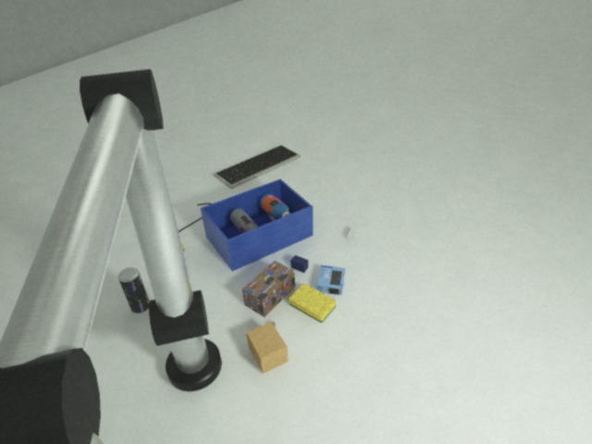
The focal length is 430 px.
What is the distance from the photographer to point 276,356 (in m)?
1.01

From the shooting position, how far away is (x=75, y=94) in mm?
2488

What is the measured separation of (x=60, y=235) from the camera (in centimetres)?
48.0

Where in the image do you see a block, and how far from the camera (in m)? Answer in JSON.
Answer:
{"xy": [299, 264], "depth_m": 1.275}

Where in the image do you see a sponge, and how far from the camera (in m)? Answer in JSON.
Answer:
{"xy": [312, 302], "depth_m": 1.159}

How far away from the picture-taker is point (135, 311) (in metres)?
1.17

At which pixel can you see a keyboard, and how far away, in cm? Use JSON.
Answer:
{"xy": [255, 166], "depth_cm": 175.2}

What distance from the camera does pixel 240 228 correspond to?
4.404 ft

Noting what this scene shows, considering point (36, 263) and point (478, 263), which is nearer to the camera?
point (36, 263)

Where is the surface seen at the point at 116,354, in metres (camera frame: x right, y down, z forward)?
(-0.456, 0.336, 1.081)

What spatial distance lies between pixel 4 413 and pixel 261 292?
80.8cm

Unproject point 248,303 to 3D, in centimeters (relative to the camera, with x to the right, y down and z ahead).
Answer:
(-13.1, 22.6, 117.6)

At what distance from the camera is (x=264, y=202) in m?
1.42

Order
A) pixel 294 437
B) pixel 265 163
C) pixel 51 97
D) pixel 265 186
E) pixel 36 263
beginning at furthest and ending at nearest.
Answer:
pixel 51 97
pixel 265 163
pixel 265 186
pixel 294 437
pixel 36 263

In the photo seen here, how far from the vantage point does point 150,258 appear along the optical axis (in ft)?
2.67

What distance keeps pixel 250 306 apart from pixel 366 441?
45.5 centimetres

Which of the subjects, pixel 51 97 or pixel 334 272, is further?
pixel 51 97

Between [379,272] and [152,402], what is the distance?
2.316 ft

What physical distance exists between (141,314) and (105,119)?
0.71 metres

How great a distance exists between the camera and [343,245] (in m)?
1.38

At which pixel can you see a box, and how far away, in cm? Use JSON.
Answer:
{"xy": [268, 288], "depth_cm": 115.3}
